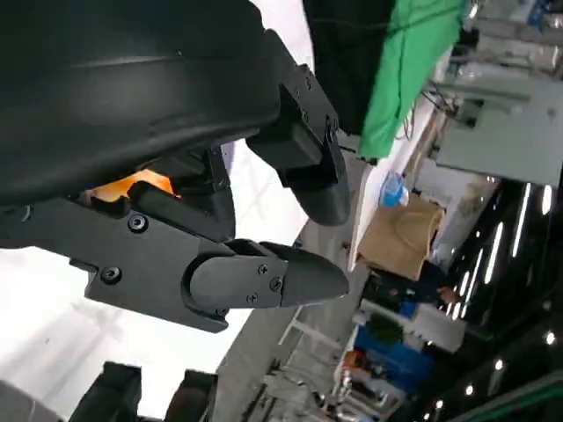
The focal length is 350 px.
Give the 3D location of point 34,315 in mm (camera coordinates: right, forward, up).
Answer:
(-203, 277, -84)

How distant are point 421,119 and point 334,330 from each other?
4.38 m

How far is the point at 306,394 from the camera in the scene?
3416 millimetres

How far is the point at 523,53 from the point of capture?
4.19 metres

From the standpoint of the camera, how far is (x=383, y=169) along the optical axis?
1.11 meters

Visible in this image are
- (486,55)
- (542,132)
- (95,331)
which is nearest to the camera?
(95,331)

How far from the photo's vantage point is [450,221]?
5.35 metres

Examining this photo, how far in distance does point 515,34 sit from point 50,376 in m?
5.59

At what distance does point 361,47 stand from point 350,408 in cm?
502.3

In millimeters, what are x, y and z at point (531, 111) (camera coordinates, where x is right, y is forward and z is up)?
(769, 1072, 318)

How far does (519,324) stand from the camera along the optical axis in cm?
377.7

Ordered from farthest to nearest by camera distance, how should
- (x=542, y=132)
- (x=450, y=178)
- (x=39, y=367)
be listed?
1. (x=450, y=178)
2. (x=542, y=132)
3. (x=39, y=367)

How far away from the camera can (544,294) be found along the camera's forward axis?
11.357ft

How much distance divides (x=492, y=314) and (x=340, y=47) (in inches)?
189.99

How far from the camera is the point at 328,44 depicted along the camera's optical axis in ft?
2.29

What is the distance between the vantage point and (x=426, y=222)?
1.21m

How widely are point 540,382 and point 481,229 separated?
8.536ft

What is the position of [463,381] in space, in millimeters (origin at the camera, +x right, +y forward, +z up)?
(2178, 4221, -2101)

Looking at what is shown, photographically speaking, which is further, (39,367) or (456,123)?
(456,123)

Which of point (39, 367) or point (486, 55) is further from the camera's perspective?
point (486, 55)

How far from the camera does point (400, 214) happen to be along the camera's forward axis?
1.27m

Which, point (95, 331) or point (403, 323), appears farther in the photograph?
point (403, 323)

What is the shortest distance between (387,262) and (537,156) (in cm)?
55.8
